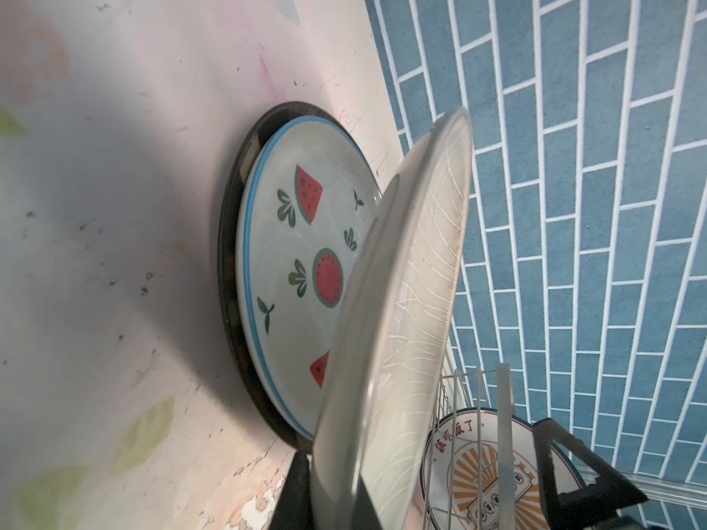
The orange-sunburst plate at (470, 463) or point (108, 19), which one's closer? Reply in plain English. Between point (108, 19) and the orange-sunburst plate at (470, 463), the one more in the foreground is point (108, 19).
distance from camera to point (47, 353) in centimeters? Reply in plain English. From where the picture was taken, point (47, 353) is about 8.7 centimeters away.
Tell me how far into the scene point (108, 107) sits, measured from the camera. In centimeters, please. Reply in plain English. Point (108, 107) is at a depth of 11.4 centimeters.
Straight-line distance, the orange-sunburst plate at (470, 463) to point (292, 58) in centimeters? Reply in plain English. The straight-line distance between the orange-sunburst plate at (470, 463) and point (292, 58) is 44.7 centimeters.
